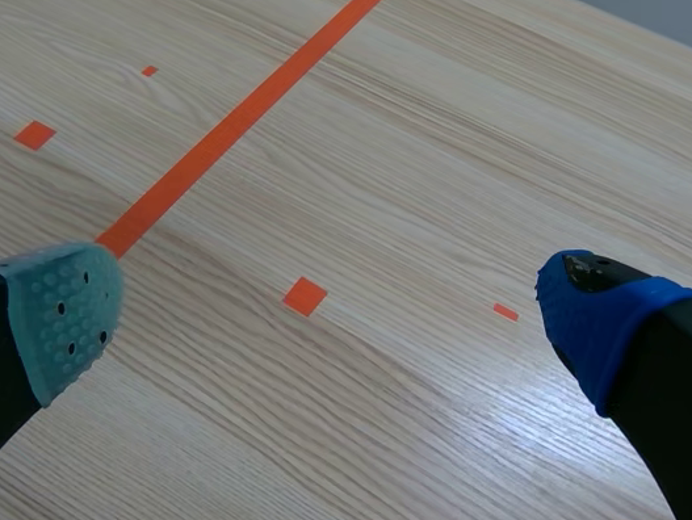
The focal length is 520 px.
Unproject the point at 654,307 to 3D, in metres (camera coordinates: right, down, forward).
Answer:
(0.049, 0.008, 0.079)

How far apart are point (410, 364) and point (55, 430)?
0.187 m

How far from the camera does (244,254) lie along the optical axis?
0.321m

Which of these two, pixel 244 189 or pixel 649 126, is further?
pixel 649 126

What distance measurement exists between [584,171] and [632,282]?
1.055 feet

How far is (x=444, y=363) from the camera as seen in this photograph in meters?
0.295

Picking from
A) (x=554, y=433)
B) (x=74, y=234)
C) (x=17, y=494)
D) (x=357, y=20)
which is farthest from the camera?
(x=357, y=20)

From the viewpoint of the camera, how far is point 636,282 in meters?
0.084

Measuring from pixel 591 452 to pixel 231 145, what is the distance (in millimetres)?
296

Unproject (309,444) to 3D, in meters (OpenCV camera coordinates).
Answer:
(-0.019, 0.096, 0.270)

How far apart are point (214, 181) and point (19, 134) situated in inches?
5.42

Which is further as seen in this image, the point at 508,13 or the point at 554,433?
the point at 508,13

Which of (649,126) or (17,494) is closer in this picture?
(17,494)

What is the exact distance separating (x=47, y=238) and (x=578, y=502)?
0.337 meters

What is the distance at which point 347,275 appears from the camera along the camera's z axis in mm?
318

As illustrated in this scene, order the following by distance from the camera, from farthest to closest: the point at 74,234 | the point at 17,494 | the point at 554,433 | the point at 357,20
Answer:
the point at 357,20
the point at 74,234
the point at 554,433
the point at 17,494

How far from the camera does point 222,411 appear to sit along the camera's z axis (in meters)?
0.275

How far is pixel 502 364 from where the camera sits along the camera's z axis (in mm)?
297

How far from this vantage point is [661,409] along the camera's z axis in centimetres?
7.8

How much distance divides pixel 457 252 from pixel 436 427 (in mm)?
112

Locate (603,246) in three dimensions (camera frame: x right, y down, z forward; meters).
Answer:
(0.176, -0.009, 0.341)

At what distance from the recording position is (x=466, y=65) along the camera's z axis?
416 mm

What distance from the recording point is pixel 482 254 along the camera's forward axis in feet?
1.090
